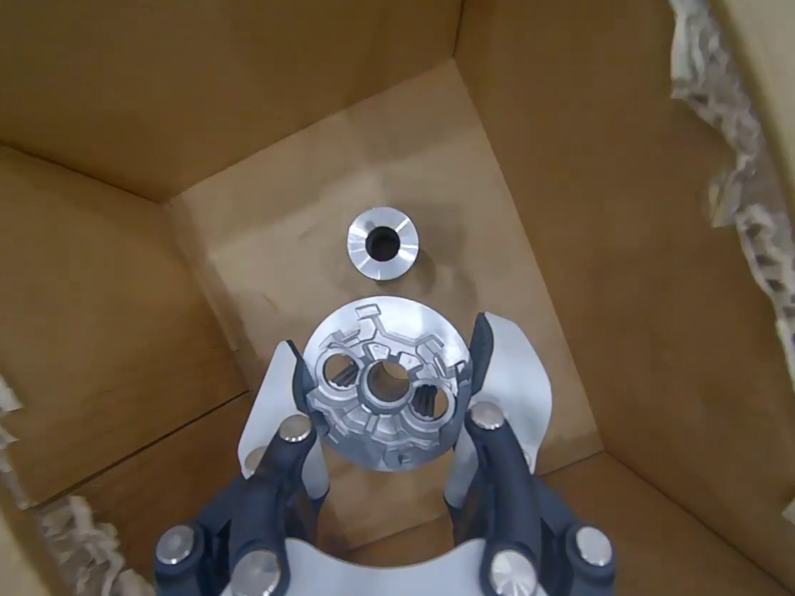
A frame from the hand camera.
> Set the gripper width for the round silver metal disc at pixel [383, 244]: how wide is it in millimetres? Number only.
39
> Along the viewing direction, how far away is the brown cardboard box at pixel [171, 142] in millimetres? Number only.
184
> Tell me how far into the scene the round silver metal disc at pixel [383, 244] sits, measured from the camera. Use millimetres. Number only.
198
